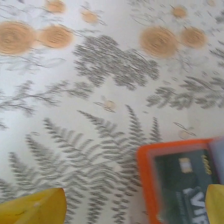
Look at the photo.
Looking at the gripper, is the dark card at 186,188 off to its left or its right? right
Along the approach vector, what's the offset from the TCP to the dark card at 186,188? around 43 mm
